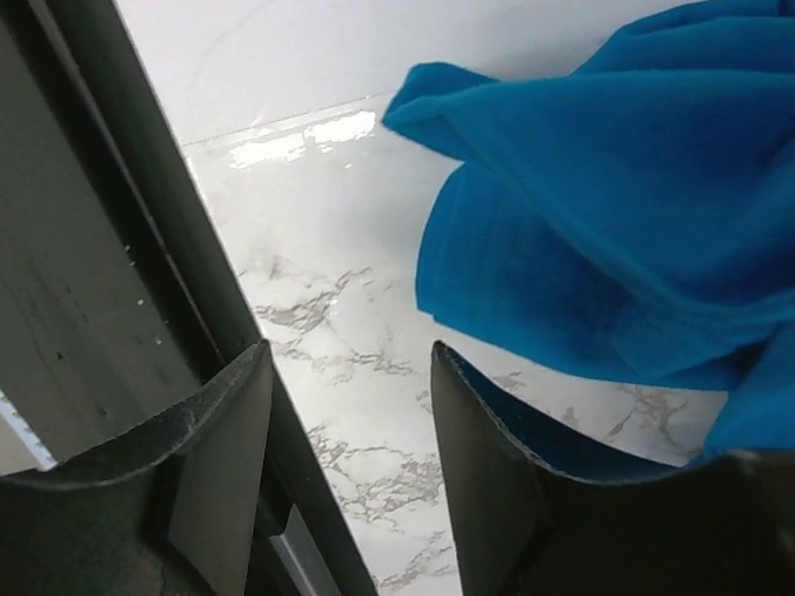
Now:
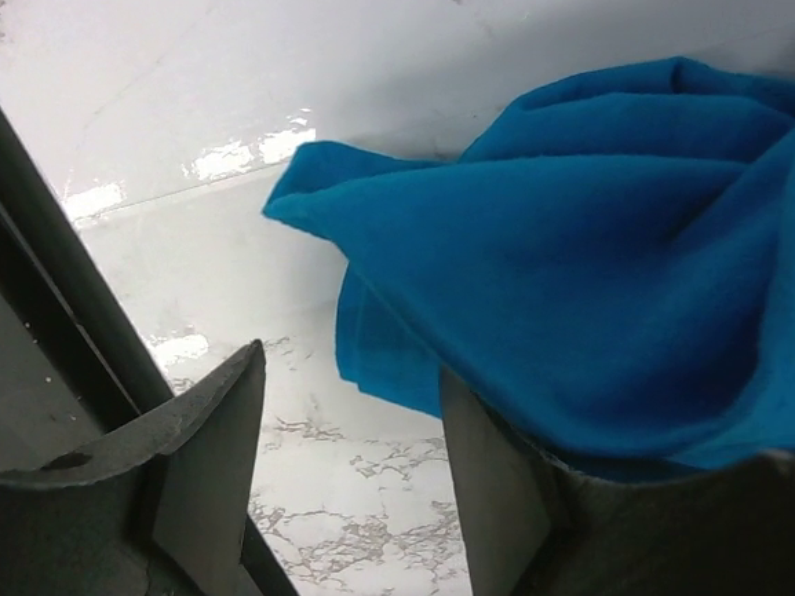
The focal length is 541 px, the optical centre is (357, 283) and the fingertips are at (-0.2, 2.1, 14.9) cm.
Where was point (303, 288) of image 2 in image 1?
[390, 218]
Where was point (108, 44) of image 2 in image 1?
out of view
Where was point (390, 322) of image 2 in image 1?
[475, 249]
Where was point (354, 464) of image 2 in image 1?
[420, 400]
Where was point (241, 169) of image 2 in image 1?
[344, 100]
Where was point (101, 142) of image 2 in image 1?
[217, 69]
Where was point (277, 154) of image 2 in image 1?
[380, 87]
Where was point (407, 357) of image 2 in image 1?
[484, 287]
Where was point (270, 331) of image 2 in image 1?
[354, 260]
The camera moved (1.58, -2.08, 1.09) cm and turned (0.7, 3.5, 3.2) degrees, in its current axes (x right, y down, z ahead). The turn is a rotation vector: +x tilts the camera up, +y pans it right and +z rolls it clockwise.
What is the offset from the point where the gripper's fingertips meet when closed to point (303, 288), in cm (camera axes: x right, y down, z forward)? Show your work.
Same point in image 1: (390, 218)
Lens distortion: small
Corrected for the turn = (390, 218) rotated by (-0.7, -3.5, -3.2) degrees = (353, 224)
Parallax in y = 224 − 288 = -64 px
Pixels from centre = 224 − 283 = -59 px
Depth = (focal length × move down − pixels from centre × move ahead) / parallax = (541 × (-2.08) − (-59) × 1.09) / (-64) = (-1125.28 − (-64.31)) / (-64) = -1060.97 / (-64) = 16.6 cm
Right of the camera = (x − centre x) × depth / focal length = (303 − 357) × 16.6 / 541 = -1.7 cm
Down from the camera = (y − centre y) × depth / focal length = (288 − 283) × 16.6 / 541 = 0.2 cm
From the fingertips = (right, down, depth) − fingertips = (-1.7, 0.2, 16.6) − (-0.2, 2.1, 14.9) = (-1.5, -1.9, 1.7) cm
Would the fingertips close on that exact spot? no
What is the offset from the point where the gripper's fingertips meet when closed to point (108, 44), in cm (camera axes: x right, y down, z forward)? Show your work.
Same point in image 1: out of view, so can't triangulate
Depth ≈ 13.6 cm
Right of the camera = (x − centre x) × depth / focal length = (108 − 357) × 13.6 / 541 = -6.3 cm
Down from the camera = (y − centre y) × depth / focal length = (44 − 283) × 13.6 / 541 = -6.0 cm
From the fingertips = (right, down, depth) − fingertips = (-6.3, -6.0, 13.6) − (-0.2, 2.1, 14.9) = (-6.1, -8.1, -1.3) cm
Would the fingertips close on that exact spot? no
